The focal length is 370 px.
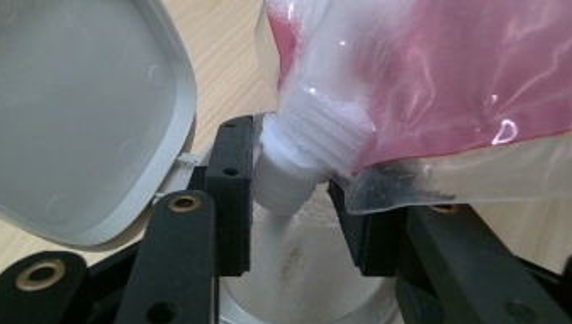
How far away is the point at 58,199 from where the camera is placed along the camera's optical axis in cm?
9.9

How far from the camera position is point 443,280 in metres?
0.064

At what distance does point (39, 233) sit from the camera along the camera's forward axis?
0.090 meters

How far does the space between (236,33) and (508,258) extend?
326 millimetres

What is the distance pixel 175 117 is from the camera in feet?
0.440

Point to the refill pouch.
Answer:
[460, 56]

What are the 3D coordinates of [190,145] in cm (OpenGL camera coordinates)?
(-3.6, 0.7, -13.9)

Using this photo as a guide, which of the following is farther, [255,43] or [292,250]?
[255,43]

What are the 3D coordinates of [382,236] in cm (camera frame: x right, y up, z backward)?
(2.2, -1.7, -8.5)

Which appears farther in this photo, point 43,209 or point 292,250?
point 292,250

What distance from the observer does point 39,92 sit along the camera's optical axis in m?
0.091

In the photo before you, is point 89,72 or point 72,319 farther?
point 89,72

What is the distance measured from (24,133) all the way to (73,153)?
15 mm

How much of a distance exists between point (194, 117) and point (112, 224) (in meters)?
0.048

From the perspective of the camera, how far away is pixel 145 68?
4.79 inches

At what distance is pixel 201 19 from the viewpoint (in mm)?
375

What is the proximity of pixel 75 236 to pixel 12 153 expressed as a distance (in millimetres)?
28

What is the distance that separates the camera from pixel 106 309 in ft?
0.208
